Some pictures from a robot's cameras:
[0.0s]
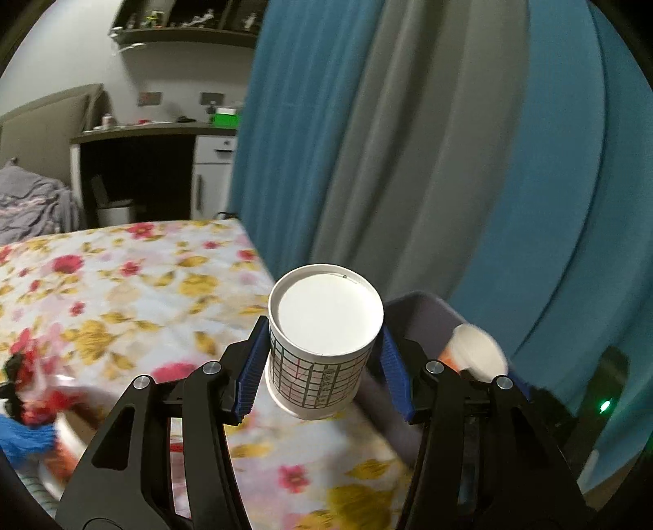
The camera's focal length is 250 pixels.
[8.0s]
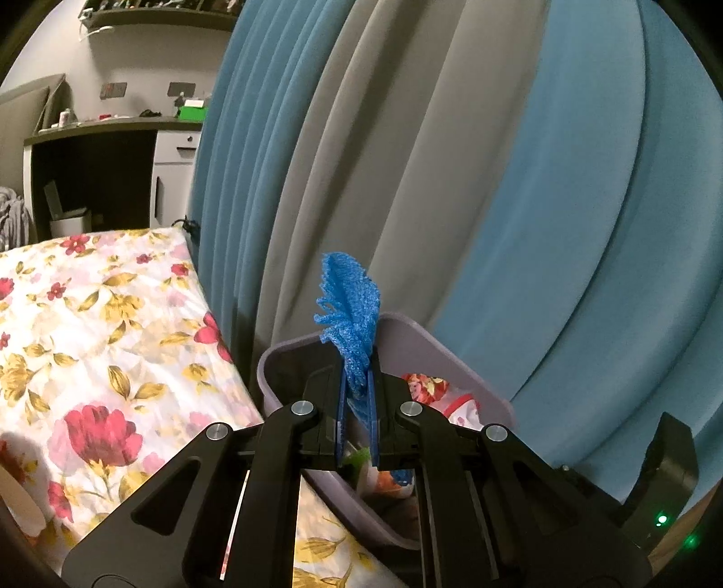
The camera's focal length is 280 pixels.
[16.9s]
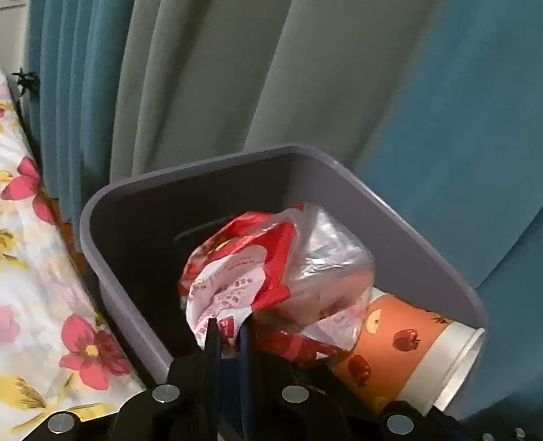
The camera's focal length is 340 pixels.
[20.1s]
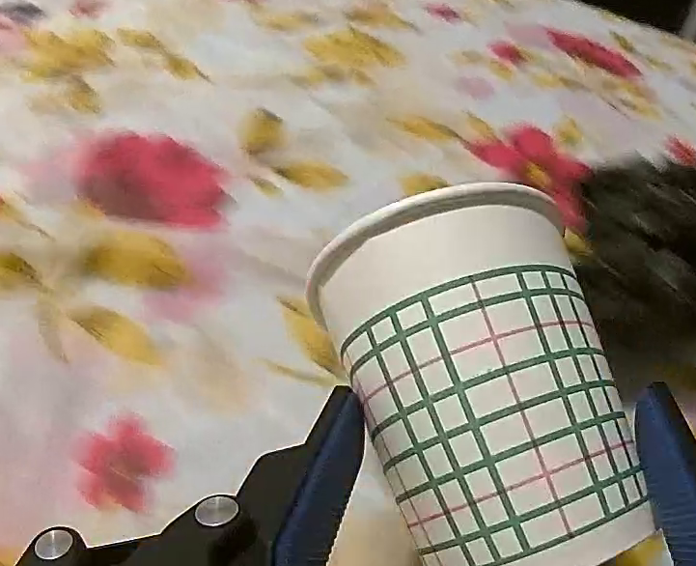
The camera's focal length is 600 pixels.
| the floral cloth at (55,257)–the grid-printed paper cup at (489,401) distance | 18 cm |
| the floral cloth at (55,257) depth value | 21 cm |
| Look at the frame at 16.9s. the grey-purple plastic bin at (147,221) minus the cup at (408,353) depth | 8 cm |
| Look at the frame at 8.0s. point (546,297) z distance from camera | 24 cm |
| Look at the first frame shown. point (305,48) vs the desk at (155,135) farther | The desk at (155,135) |
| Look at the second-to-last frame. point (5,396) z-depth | 11 cm |
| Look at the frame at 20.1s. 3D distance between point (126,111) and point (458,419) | 26 cm |
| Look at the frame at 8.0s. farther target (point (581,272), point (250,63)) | Point (250,63) |
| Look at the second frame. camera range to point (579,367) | 20 cm |
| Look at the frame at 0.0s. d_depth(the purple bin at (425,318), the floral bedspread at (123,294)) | 13 cm |
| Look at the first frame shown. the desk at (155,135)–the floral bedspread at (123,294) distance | 115 cm |
